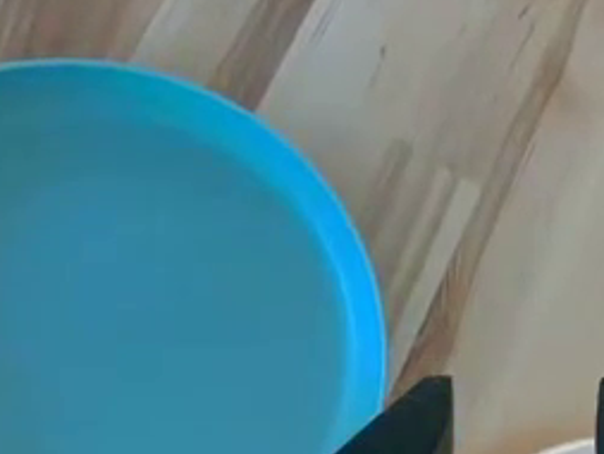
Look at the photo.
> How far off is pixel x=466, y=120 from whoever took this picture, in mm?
300 millimetres
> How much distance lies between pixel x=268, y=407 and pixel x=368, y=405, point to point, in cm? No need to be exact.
4 centimetres
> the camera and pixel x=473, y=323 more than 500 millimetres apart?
no
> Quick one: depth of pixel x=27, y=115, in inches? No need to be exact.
11 inches
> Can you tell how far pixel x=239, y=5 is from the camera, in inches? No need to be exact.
11 inches
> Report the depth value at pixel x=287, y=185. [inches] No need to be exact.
11 inches
